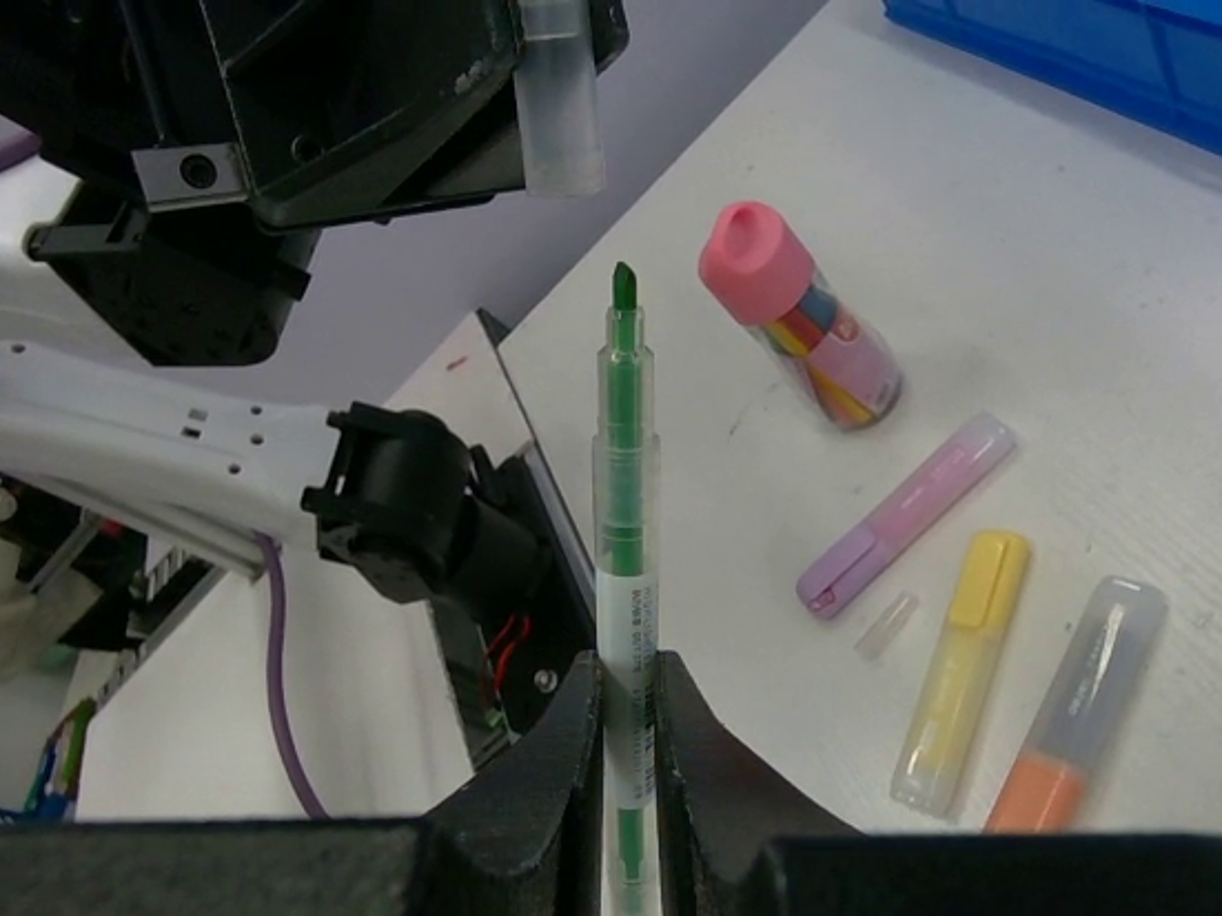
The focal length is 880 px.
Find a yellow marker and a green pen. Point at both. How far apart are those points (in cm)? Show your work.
Yellow marker: pixel (994, 566), depth ≈ 34.6 cm
Green pen: pixel (626, 444), depth ≈ 12.5 cm
Gap across the image ≈ 14.5 cm
Depth gap = 34.6 - 12.5 = 22.1 cm
Distance = sqrt(gap across the image^2 + depth gap^2) = sqrt(14.5^2 + 22.1^2) = 26.4 cm
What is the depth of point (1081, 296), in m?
0.391
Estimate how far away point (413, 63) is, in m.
0.112
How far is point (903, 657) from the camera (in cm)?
37.2
